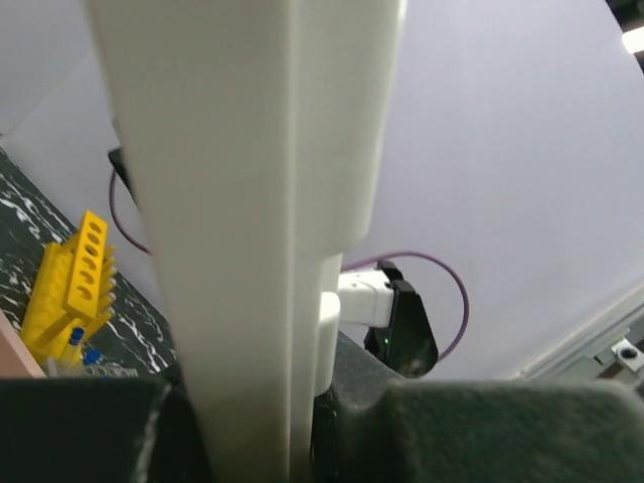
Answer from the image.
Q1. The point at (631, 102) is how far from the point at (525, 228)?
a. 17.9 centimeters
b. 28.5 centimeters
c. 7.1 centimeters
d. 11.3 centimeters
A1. b.

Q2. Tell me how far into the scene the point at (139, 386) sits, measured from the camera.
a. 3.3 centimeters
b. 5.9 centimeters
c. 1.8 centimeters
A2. a.

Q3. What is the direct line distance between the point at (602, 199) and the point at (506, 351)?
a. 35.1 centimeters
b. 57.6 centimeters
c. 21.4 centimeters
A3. a.

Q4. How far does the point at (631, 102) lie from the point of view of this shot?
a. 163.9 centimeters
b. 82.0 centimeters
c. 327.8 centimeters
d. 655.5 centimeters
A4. b.

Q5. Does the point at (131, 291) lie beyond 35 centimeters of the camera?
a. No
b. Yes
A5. b.

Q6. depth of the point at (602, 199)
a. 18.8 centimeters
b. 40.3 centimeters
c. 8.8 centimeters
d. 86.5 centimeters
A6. d.

